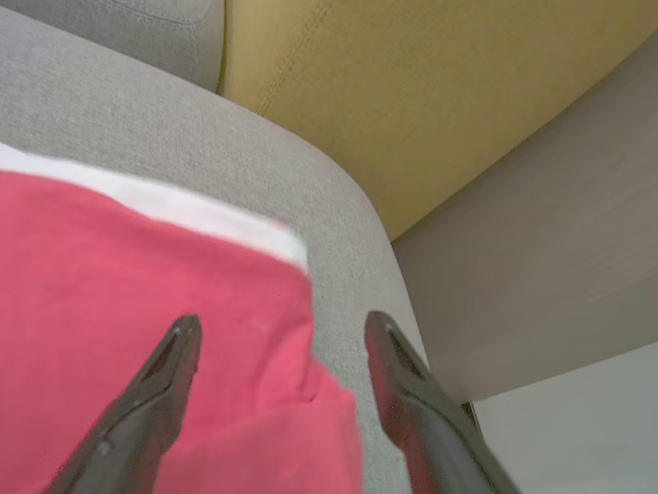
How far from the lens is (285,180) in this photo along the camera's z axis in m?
0.290

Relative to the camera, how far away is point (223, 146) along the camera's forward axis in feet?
0.877

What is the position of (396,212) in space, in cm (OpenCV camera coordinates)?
(8.6, -4.3, 55.0)

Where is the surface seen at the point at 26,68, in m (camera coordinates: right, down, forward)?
(-0.154, -0.093, 0.198)

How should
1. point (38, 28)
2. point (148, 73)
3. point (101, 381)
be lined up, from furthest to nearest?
point (148, 73) → point (38, 28) → point (101, 381)

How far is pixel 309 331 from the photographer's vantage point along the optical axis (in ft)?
0.658

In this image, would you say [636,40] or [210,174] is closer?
[210,174]

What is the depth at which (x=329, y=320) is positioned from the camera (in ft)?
0.744

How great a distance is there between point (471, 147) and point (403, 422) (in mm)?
443

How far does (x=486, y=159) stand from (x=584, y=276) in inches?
6.38

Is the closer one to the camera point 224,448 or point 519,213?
point 224,448

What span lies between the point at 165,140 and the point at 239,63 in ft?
0.779

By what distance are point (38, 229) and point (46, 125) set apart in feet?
0.201

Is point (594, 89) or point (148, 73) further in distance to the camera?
point (594, 89)

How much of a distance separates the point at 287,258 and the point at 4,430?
14.0 cm

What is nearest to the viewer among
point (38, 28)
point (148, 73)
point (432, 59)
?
point (38, 28)

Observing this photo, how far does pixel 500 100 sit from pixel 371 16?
160mm

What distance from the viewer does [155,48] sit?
14.99 inches

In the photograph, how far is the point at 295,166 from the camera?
0.313m

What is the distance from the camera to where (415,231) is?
61.6 centimetres

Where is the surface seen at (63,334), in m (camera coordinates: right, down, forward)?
(-0.097, 0.032, 0.135)

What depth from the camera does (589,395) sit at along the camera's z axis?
2.076 ft

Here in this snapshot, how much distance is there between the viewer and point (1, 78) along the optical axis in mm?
183
